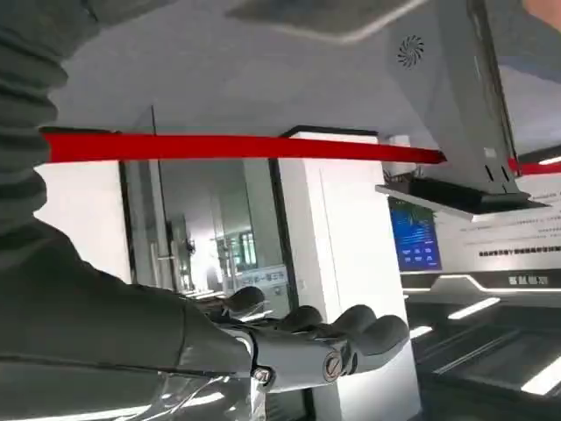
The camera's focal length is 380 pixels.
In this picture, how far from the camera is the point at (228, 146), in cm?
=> About 83.6 cm
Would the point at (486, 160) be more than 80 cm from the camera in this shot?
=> Yes
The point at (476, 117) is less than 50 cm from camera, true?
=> No
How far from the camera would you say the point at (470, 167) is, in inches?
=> About 39.1 in
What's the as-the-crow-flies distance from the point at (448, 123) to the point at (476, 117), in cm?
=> About 7.7 cm
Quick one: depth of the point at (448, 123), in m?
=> About 1.049 m
